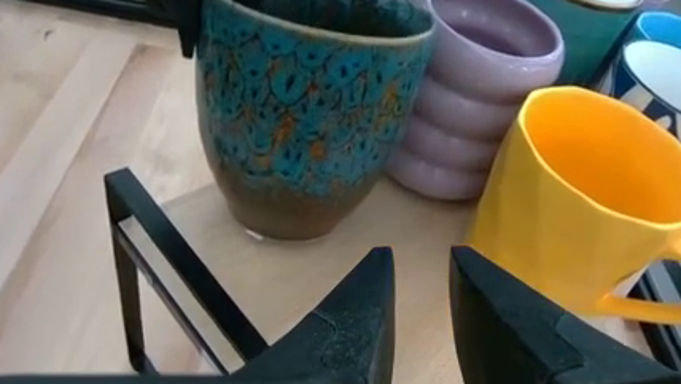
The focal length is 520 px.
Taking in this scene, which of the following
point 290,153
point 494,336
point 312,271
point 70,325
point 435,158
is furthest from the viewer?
point 70,325

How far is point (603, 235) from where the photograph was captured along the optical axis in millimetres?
199

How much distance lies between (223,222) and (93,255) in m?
0.193

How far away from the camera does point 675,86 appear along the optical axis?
247 millimetres

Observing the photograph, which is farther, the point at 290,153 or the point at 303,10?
the point at 303,10

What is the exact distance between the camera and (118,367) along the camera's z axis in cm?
35.2

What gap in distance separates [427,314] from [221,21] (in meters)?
0.161

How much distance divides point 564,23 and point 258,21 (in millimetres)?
197

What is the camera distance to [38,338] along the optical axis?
356mm

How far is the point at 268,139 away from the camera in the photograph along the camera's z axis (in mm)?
200

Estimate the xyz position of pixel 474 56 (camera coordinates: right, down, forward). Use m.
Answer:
(0.064, -0.064, 0.236)

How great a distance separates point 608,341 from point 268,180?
16.5 cm

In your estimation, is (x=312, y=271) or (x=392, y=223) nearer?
(x=312, y=271)

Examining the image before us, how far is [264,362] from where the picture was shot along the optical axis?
6.2cm

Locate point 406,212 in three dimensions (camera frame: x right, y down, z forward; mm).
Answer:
(38, 12, 294)

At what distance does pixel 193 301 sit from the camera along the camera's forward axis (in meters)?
0.221

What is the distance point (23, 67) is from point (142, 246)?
395 millimetres

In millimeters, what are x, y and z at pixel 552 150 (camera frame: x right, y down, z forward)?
(107, -21, 252)

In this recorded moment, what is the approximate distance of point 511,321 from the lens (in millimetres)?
71

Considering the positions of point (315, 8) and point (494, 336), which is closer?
point (494, 336)

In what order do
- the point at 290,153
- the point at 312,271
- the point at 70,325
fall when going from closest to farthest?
1. the point at 290,153
2. the point at 312,271
3. the point at 70,325

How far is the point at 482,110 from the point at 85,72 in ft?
1.472

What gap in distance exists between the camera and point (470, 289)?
85mm
